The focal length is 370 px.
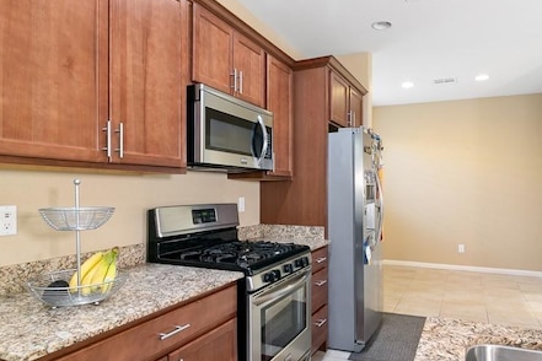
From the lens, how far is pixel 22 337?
3.51ft

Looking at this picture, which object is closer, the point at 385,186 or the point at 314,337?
the point at 314,337

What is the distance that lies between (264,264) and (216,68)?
3.87 feet

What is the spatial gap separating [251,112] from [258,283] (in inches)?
44.8

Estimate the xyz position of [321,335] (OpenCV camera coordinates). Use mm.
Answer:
(394, 1207, 2724)

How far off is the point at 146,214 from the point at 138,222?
7cm

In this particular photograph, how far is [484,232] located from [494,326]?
499 centimetres

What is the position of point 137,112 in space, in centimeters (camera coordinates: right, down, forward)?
(-60, -30, 179)

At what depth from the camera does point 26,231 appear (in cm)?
163

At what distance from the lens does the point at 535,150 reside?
5.00 metres

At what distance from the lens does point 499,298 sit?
3.98 metres

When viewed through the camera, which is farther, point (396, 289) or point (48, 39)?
point (396, 289)

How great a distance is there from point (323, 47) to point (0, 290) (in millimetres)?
3235

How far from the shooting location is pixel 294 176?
3112 millimetres

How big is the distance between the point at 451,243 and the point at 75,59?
5.55 meters

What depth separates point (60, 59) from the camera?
59.1 inches

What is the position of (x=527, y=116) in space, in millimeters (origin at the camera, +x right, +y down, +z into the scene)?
(3777, -949, 5076)

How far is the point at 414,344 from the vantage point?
2877 millimetres

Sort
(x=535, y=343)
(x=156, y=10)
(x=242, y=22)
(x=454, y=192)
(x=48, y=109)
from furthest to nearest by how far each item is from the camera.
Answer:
(x=454, y=192), (x=242, y=22), (x=156, y=10), (x=48, y=109), (x=535, y=343)

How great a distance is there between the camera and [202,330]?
157 centimetres

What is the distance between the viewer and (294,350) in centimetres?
214

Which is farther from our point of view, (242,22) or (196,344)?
(242,22)

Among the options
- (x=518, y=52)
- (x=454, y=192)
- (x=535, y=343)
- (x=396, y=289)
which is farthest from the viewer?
(x=454, y=192)
